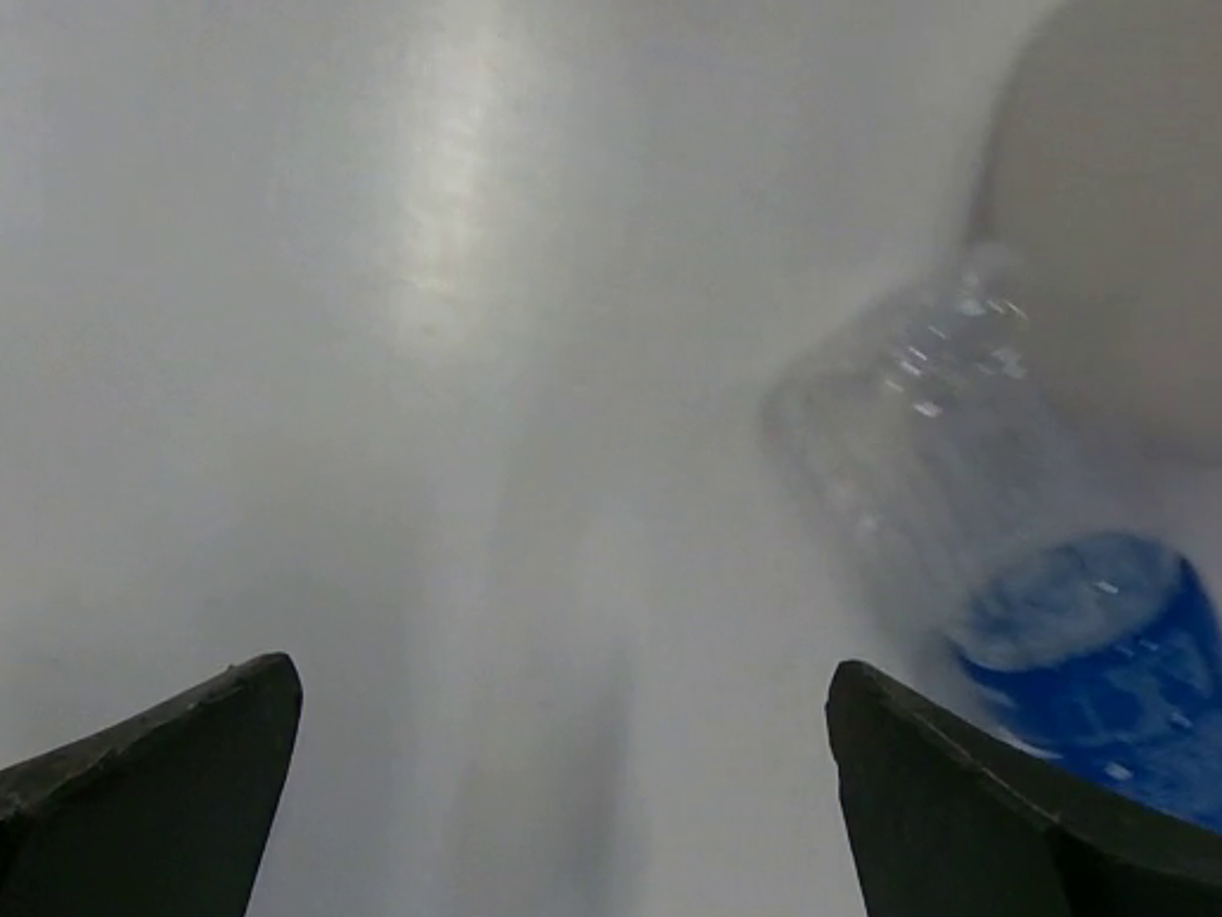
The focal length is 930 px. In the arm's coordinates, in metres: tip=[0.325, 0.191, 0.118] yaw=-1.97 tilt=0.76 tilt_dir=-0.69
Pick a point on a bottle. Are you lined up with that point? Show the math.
Bottle: pixel (1038, 610)
Spot straight below the gripper: (474, 576)
Error right in the picture ≈ 0.152 m
Error up in the picture ≈ -0.010 m
Picture right, in the arm's axes = (cos(yaw), sin(yaw)) = (cos(-1.97), sin(-1.97)) = (-0.389, -0.921)
Picture up, in the arm's axes = (-sin(yaw), cos(yaw)) = (0.921, -0.389)
Move = error right × picture right + error up × picture up = 0.152 × (-0.389, -0.921) + (-0.010) × (0.921, -0.389) = (-0.068, -0.136) m
Target = tip + move = (0.325, 0.191) + (-0.068, -0.136) = (0.257, 0.055) m
Distance to move = √((-0.068)² + (-0.136)²) = 0.152 m
Lined up (within 0.02 m)? 0.152 ≥ 0.02, so no
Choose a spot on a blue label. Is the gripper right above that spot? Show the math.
Blue label: pixel (1145, 712)
Spot straight below the gripper: (474, 576)
Error right in the picture ≈ 0.159 m
Error up in the picture ≈ -0.030 m
Picture right, in the arm's axes = (cos(yaw), sin(yaw)) = (cos(-1.97), sin(-1.97)) = (-0.389, -0.921)
Picture up, in the arm's axes = (-sin(yaw), cos(yaw)) = (0.921, -0.389)
Move = error right × picture right + error up × picture up = 0.159 × (-0.389, -0.921) + (-0.030) × (0.921, -0.389) = (-0.089, -0.135) m
Target = tip + move = (0.325, 0.191) + (-0.089, -0.135) = (0.236, 0.056) m
Distance to move = √((-0.089)² + (-0.135)²) = 0.162 m
Lined up (within 0.02 m)? 0.162 ≥ 0.02, so no
